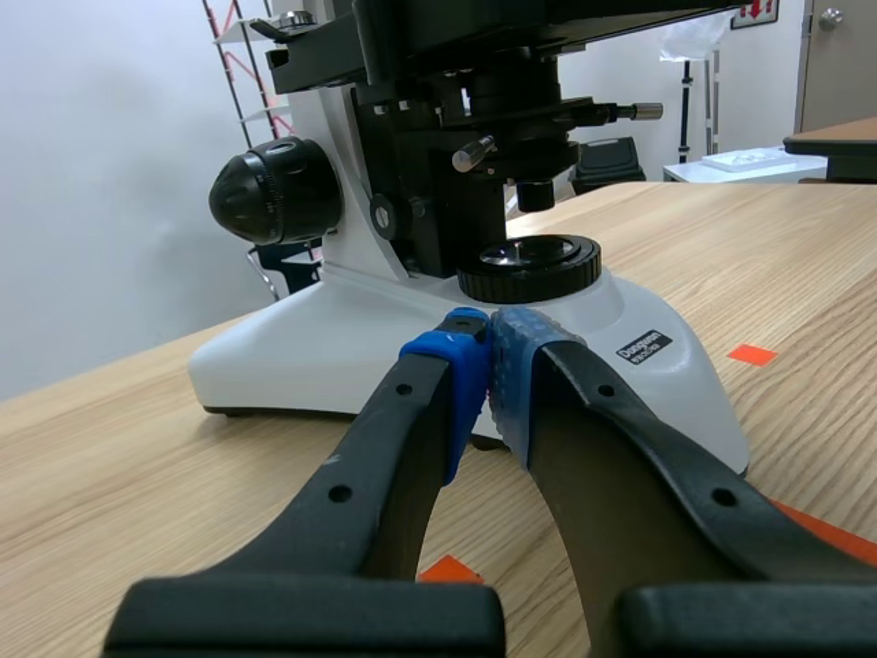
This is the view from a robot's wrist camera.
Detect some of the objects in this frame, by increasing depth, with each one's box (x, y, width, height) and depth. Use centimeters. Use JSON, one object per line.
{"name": "orange tape piece", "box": [419, 555, 65, 29], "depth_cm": 19.6}
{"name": "white and black microscope", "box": [189, 0, 559, 473], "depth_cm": 22.6}
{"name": "orange tape piece", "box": [728, 344, 50, 22], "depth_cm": 29.8}
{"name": "black chair", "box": [247, 239, 75, 63], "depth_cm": 123.2}
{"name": "gray door", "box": [799, 0, 78, 132], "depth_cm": 253.9}

